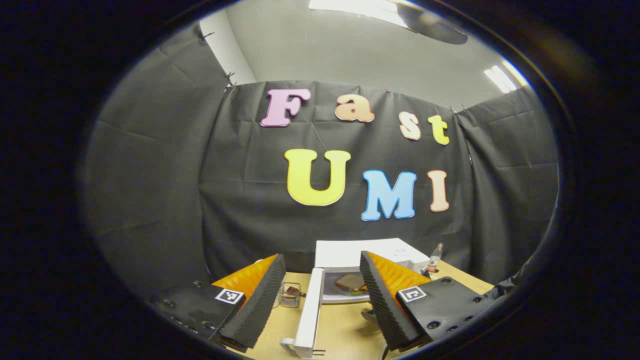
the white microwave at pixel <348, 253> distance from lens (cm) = 57.2
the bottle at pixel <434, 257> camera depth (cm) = 60.4
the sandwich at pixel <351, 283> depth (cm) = 59.4
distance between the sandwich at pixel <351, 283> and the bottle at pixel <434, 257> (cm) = 47.7
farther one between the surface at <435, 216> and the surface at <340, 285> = surface at <435, 216>
